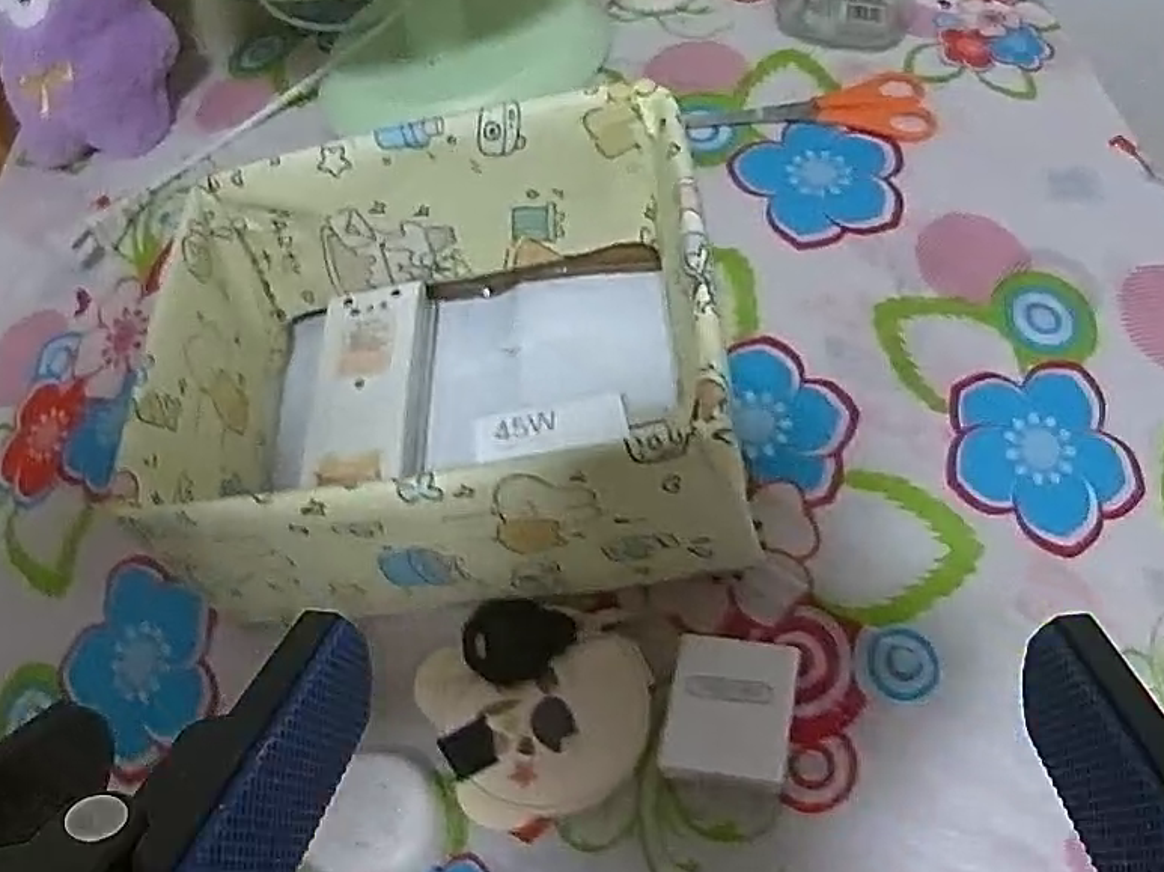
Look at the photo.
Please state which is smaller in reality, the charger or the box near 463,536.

the charger

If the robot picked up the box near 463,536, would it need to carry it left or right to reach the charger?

right

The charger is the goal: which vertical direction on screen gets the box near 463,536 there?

down

